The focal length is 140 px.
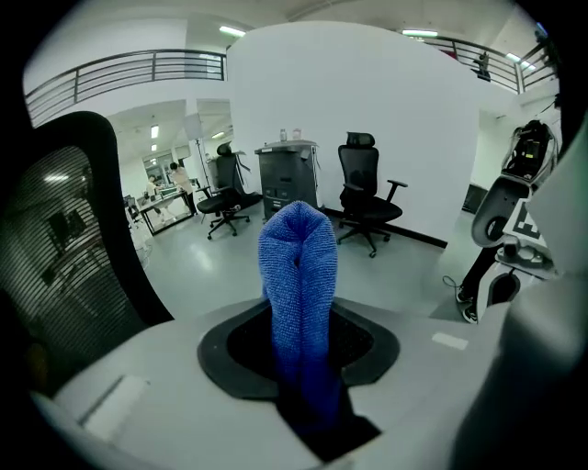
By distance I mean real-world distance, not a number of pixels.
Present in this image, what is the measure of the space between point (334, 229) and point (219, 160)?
1905mm

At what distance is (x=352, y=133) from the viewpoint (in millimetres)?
1223

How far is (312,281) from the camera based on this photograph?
0.083 m

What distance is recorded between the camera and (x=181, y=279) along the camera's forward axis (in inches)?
46.03

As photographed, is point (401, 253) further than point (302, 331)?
Yes

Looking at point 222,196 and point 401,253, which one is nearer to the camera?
point 401,253

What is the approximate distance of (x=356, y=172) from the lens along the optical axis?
1.343 metres

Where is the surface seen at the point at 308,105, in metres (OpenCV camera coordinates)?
(0.155, -1.646, 1.438)

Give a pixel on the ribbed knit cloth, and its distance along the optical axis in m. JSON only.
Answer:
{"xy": [297, 274], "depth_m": 0.085}

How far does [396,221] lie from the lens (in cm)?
154.3

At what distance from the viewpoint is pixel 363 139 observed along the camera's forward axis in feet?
4.080

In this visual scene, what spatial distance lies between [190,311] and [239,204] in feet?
6.200

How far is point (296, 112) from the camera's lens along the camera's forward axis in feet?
5.151

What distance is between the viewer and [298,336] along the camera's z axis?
0.073 meters

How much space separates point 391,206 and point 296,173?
1027mm

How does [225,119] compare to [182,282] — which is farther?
[225,119]

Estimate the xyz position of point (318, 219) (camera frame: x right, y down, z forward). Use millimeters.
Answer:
(16, -8, 98)

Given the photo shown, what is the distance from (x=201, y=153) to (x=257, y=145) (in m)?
0.974
